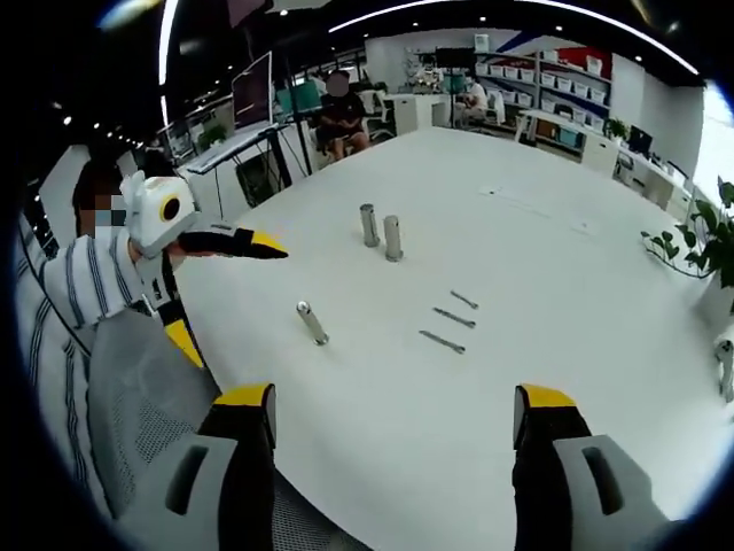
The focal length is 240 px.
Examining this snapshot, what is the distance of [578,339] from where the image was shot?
221mm

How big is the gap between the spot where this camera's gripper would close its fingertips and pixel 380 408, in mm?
103

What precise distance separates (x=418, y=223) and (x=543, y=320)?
0.255m

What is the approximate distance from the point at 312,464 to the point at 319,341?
0.137m

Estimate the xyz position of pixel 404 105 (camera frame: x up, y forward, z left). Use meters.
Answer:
(2.433, 2.706, -0.309)

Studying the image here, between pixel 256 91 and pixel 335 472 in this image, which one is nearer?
pixel 335 472

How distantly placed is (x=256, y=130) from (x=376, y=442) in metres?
0.791

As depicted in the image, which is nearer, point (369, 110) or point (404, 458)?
point (404, 458)

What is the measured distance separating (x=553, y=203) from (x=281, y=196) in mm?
663

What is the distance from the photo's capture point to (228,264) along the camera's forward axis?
396 millimetres

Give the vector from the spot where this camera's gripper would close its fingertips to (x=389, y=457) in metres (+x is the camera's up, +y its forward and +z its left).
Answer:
(-0.094, 0.050, -0.003)

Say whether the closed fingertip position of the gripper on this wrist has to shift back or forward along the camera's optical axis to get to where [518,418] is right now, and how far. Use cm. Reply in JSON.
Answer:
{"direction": "back", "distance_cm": 3.9}

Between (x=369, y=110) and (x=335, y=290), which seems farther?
(x=369, y=110)

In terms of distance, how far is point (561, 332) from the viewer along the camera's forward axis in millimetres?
233

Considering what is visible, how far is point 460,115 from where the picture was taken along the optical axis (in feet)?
10.412

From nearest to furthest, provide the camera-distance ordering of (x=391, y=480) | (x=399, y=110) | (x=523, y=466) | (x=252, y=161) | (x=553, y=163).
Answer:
(x=523, y=466), (x=391, y=480), (x=553, y=163), (x=252, y=161), (x=399, y=110)

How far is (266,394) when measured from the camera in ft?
0.309

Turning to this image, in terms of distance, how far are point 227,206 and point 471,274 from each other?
2025 millimetres

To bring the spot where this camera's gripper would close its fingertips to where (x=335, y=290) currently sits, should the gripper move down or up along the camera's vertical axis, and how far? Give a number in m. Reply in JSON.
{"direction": "up", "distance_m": 0.049}

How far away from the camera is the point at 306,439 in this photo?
191 millimetres

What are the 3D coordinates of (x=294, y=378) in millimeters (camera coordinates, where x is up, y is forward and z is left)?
(-105, 238, 95)

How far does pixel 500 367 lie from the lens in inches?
8.68

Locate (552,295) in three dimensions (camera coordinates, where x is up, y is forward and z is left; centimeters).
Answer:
(-1.9, 27.1, -23.0)

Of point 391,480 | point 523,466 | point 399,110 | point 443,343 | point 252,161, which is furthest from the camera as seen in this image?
point 399,110

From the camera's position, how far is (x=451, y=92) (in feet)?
9.327

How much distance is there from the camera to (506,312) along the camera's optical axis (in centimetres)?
26.5

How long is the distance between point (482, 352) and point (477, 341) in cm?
1.5
